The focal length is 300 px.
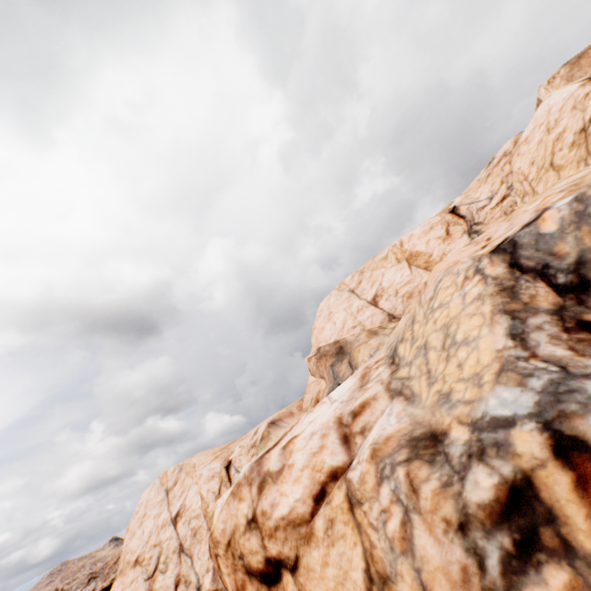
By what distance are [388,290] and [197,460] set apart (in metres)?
34.2

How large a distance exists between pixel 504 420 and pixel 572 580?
323 centimetres

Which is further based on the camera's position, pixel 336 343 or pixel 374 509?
pixel 336 343

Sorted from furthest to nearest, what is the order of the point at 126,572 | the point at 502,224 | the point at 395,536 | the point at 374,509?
the point at 126,572 → the point at 502,224 → the point at 374,509 → the point at 395,536

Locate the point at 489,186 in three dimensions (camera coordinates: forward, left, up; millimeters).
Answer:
(27016, -17771, 10004)

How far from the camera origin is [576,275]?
9.72m

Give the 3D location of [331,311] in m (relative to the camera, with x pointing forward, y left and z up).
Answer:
(40.62, -4.89, -2.22)

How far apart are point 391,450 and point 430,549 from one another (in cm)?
261

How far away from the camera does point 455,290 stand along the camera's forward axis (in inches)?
472

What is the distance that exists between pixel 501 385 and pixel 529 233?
600 centimetres

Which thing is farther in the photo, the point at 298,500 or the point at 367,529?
the point at 298,500

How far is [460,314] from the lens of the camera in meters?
11.1

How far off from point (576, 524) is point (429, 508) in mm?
3222

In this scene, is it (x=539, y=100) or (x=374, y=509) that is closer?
(x=374, y=509)

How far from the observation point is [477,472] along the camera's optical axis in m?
7.93

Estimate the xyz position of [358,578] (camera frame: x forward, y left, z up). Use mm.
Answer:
(9758, -2089, -9346)

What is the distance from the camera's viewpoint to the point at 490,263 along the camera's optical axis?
11.1 m

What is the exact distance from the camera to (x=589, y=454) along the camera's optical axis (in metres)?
6.33

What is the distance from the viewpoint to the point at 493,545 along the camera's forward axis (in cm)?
723

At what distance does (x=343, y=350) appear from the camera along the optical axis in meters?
33.4

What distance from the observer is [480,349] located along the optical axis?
9.70 metres

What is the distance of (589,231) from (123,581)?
5763cm

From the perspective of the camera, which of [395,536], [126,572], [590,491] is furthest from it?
[126,572]
